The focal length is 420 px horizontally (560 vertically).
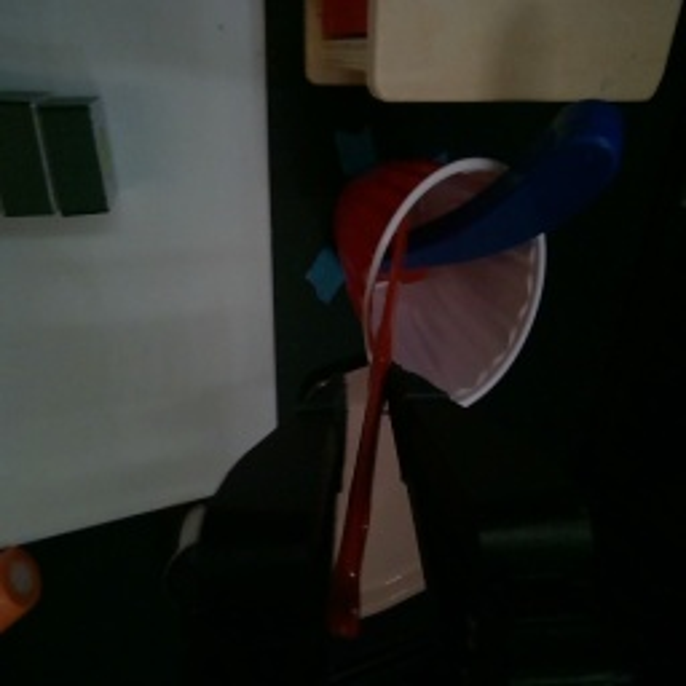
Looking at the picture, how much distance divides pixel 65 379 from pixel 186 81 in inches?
6.37

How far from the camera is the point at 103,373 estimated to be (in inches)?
10.94

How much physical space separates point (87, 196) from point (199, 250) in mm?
71

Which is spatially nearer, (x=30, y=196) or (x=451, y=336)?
(x=30, y=196)

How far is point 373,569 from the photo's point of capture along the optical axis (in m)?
0.44

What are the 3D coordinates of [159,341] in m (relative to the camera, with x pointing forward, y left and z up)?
(0.283, 0.127, 0.001)

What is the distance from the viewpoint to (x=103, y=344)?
10.68 inches

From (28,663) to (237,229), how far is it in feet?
1.04

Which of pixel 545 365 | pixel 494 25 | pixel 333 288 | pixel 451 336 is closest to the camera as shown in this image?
pixel 494 25

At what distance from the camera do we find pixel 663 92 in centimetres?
35.6

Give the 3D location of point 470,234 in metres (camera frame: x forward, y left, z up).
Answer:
(0.200, -0.060, 0.039)

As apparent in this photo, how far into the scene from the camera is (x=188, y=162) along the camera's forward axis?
252mm

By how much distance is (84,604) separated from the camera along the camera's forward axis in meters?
0.34

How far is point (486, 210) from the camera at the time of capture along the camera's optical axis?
189 millimetres

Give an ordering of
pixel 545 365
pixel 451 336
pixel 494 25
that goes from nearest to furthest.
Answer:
pixel 494 25
pixel 451 336
pixel 545 365

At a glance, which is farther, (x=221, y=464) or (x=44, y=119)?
(x=221, y=464)

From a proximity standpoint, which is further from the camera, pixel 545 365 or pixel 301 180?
pixel 545 365

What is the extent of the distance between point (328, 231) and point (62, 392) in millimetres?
194

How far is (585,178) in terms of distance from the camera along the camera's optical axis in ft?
0.53

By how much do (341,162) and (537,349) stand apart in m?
0.25

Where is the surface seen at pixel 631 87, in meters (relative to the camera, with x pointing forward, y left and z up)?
(0.211, -0.145, 0.098)

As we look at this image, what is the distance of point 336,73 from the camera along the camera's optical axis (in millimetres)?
256

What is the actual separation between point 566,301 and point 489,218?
0.26 m
